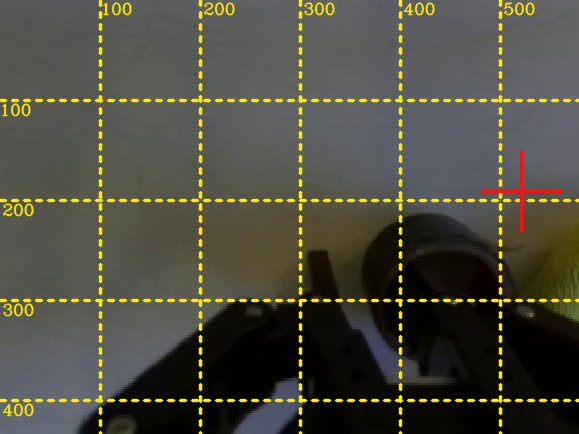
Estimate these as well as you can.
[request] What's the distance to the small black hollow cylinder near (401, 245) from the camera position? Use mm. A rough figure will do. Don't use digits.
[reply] one hundred fifty-two millimetres
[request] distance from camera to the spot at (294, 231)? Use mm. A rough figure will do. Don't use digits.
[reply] one hundred seventy millimetres
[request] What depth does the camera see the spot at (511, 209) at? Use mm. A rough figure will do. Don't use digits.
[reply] one hundred sixty-six millimetres
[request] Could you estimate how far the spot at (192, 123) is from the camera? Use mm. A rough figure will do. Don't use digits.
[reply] one hundred sixty millimetres
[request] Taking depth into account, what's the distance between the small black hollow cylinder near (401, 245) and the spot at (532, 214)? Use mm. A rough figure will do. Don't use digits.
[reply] fifty-five millimetres
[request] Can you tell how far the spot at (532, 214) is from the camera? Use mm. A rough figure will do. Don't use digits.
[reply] one hundred sixty-seven millimetres
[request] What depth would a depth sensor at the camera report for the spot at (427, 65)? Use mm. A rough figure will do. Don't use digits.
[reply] one hundred fifty-three millimetres
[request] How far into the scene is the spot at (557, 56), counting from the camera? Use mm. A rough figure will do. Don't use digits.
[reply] one hundred fifty-two millimetres
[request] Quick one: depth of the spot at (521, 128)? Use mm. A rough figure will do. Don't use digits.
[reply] one hundred fifty-eight millimetres
